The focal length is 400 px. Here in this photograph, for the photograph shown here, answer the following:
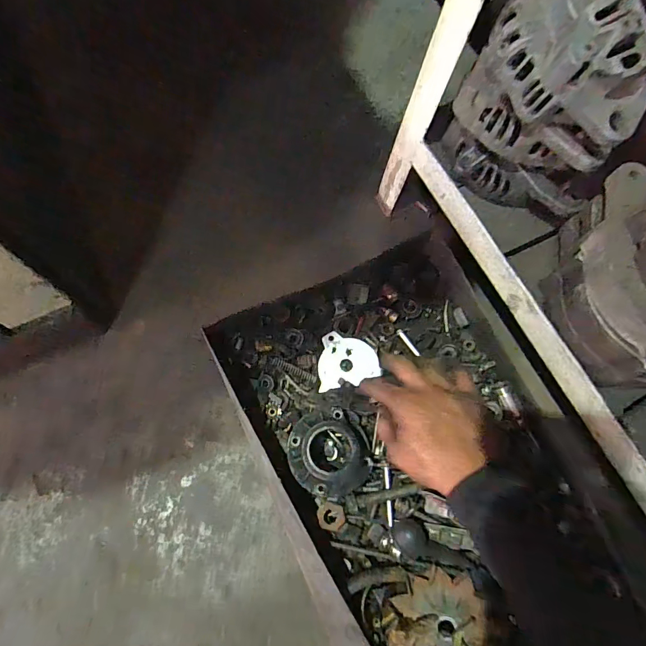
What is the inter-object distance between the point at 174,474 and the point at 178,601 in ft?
0.415

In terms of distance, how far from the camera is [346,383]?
1.553ft

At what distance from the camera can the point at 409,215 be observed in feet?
1.933

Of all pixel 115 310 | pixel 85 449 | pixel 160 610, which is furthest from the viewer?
pixel 115 310

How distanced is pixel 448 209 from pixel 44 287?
43.2 cm

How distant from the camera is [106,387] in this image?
47.3 centimetres

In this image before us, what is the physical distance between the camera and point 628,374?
359 millimetres

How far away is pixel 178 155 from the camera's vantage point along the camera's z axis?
56.0 centimetres

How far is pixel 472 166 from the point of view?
0.438 meters

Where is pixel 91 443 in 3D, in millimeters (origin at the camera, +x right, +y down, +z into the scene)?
(-273, 141, 452)

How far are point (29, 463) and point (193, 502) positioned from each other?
0.198m

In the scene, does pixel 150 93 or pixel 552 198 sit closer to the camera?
pixel 552 198

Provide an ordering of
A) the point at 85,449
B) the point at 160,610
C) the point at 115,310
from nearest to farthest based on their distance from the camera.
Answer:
the point at 160,610 < the point at 85,449 < the point at 115,310

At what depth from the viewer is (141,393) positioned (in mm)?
476

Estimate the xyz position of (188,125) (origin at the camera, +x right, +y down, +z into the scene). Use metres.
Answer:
(-0.191, -0.278, 0.562)

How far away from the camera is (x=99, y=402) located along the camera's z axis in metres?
0.467

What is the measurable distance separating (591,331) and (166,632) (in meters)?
0.500

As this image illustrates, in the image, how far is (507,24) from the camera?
33.7 cm

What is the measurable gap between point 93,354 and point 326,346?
0.957 feet

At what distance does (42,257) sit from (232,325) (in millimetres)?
219

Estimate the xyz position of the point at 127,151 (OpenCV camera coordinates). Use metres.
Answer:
(-0.255, -0.222, 0.510)

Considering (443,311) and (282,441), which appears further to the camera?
(443,311)

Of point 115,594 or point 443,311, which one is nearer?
point 115,594
